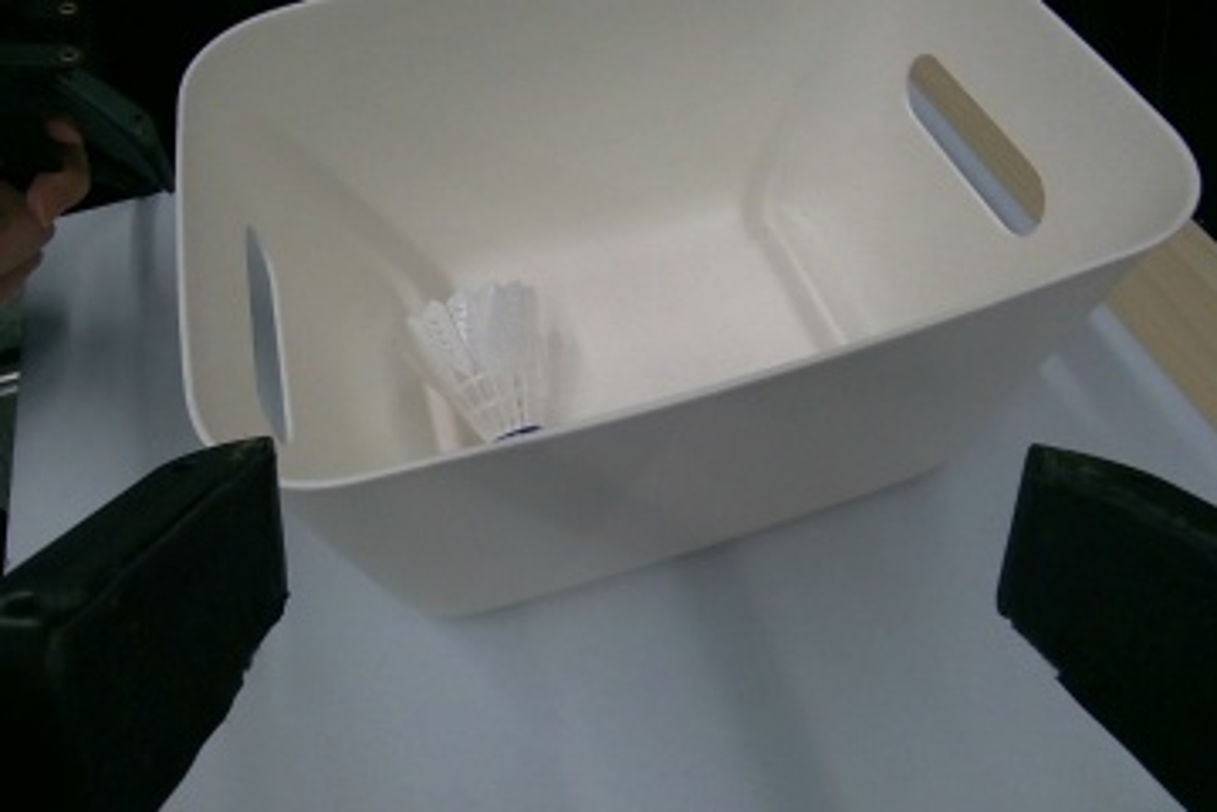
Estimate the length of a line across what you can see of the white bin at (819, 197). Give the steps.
Real size ≈ 23.7 cm
Opposite edges: (184, 307), (1093, 307)
Size in the image = 1093 − 184 = 909 px
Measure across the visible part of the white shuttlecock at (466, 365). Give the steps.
Real size ≈ 5.0 cm
Opposite edges: (423, 372), (543, 354)
Size in the image = √((543 − 423)² + (372 − 354)²) = 121 px
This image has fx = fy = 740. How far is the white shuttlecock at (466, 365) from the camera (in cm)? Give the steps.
Depth = focal length × real size ÷ size in the image = 740 × 5.0 ÷ 121 = 30.6 cm
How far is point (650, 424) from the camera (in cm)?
16.6
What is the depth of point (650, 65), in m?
0.31
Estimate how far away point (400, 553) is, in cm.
20.3
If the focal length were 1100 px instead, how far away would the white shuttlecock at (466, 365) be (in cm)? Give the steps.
Depth = focal length × real size ÷ size in the image = 1100 × 5.0 ÷ 121 = 45.5 cm
